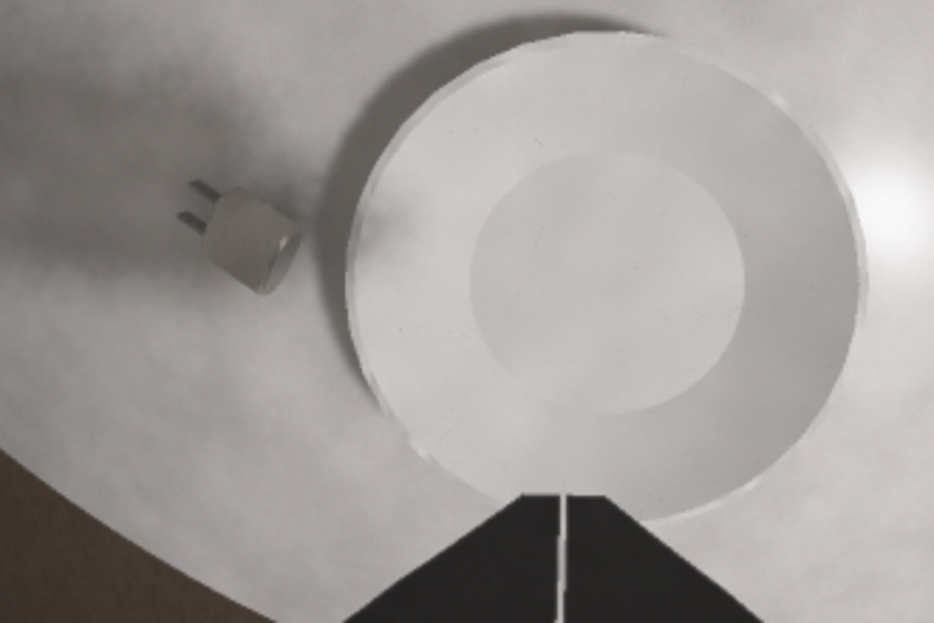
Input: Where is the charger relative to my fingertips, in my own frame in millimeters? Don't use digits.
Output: one hundred three millimetres left, twenty-five millimetres up, one hundred one millimetres forward
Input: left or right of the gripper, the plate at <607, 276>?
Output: right
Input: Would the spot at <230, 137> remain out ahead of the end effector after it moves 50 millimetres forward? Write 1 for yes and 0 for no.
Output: 1
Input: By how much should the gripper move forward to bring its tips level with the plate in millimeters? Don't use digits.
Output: one hundred ten millimetres
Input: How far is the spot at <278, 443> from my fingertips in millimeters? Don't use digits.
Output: one hundred seventy-eight millimetres
